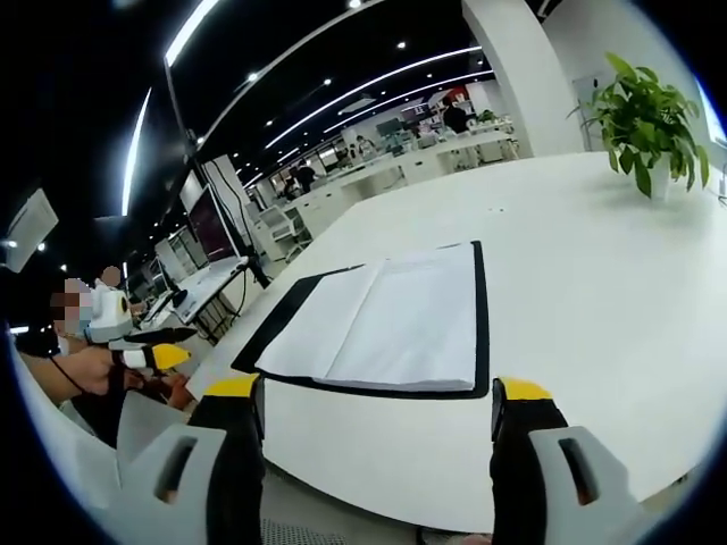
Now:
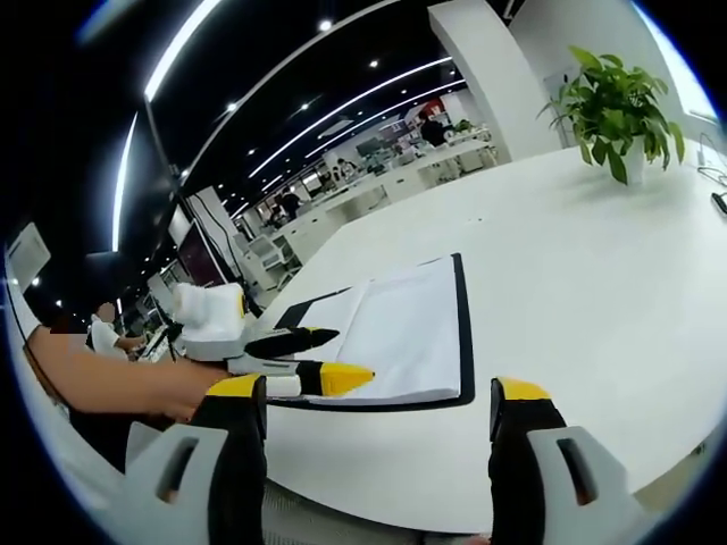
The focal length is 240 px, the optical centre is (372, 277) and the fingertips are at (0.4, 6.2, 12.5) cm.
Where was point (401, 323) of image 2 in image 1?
[416, 306]
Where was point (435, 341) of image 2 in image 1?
[451, 329]
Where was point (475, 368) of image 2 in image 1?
[490, 361]
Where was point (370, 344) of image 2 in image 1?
[383, 326]
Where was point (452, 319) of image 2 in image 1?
[469, 308]
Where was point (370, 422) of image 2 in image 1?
[378, 408]
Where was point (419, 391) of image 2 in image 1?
[431, 380]
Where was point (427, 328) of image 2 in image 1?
[443, 315]
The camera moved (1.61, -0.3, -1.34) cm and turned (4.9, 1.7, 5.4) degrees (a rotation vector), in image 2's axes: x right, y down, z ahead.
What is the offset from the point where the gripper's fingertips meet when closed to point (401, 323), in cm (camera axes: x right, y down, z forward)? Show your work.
In image 1: (416, 306)
Lens distortion: small
Corrected for the turn = (416, 306) rotated by (-4.9, -1.7, -5.4) degrees = (413, 323)
Disparity in x = 413 - 401 = 12 px
Pixels from centre = 413 - 372 = 41 px
Depth = (focal length * move right - pixels from centre * move ahead) / disparity = (240 * 1.61 - 41 * (-1.34)) / 12 = (386.4 - (-54.94)) / 12 = 441.34 / 12 = 36.8 cm
Right of the camera ≈ 4.5 cm
Down from the camera ≈ 7.2 cm
Offset = (right, down, depth) - fingertips = (4.5, 7.2, 36.8) - (0.4, 6.2, 12.5) = (4.1, 1.0, 24.3) cm
Between the fingers? no
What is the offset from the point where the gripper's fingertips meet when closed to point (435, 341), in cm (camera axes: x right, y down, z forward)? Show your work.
In image 1: (451, 329)
Lens distortion: too large to triangulate
Estimated depth ≈ 28.9 cm
Right of the camera ≈ 7.9 cm
Down from the camera ≈ 8.2 cm
Offset = (right, down, depth) - fingertips = (7.9, 8.2, 28.9) - (0.4, 6.2, 12.5) = (7.5, 2.0, 16.4) cm
Between the fingers? no
